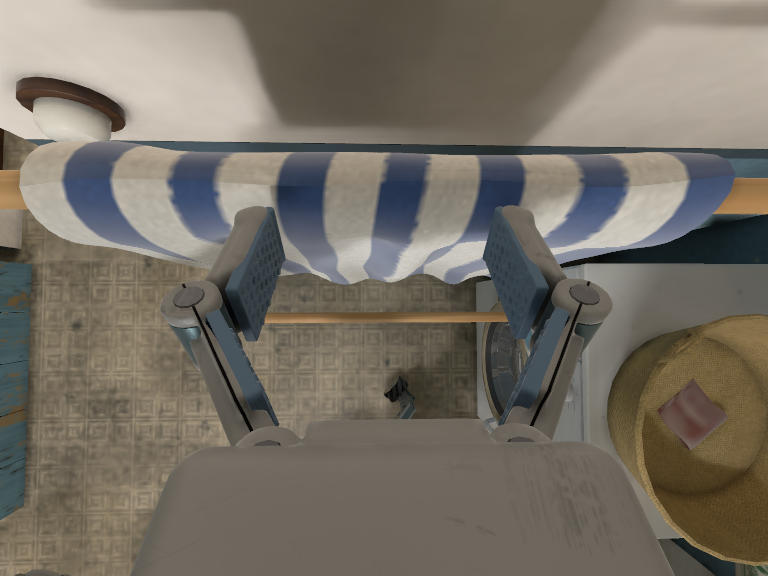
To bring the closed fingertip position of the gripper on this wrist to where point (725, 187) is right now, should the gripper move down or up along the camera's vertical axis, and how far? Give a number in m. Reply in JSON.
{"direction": "up", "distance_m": 0.026}

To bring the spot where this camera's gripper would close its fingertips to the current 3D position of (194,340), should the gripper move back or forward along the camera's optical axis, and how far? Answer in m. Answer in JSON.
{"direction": "back", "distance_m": 0.041}

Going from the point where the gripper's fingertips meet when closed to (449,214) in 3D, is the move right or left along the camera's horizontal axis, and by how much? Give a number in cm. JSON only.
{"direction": "right", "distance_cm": 2.9}

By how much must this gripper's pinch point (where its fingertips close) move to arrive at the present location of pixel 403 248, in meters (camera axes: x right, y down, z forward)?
(0.010, -0.004, 0.057)

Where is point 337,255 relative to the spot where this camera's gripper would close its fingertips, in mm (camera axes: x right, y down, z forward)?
(-33, -5, 111)

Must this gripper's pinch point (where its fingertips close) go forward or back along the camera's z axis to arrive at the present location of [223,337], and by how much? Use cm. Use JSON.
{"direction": "back", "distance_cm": 4.8}

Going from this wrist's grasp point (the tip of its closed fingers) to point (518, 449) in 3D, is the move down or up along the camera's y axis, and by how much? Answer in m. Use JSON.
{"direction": "down", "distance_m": 0.043}

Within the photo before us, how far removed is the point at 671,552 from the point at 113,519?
84.50 inches

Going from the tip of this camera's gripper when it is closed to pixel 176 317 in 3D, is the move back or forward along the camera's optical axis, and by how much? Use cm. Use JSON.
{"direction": "back", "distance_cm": 4.5}

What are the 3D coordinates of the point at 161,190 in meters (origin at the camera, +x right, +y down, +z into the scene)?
(-0.093, -0.041, 0.148)

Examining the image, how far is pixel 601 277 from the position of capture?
785 mm

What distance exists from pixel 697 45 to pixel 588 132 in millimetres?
167

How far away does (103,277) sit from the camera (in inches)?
62.08

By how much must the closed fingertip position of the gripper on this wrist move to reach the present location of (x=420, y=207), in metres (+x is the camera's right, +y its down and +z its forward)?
(0.015, -0.018, 0.020)

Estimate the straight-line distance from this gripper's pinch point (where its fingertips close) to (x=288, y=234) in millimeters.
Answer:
63

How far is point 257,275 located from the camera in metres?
0.12

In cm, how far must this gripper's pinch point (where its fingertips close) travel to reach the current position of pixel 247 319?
5.7

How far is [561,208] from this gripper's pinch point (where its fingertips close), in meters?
0.08

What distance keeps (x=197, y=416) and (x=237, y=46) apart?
1.63 m

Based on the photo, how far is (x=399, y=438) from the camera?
60 millimetres
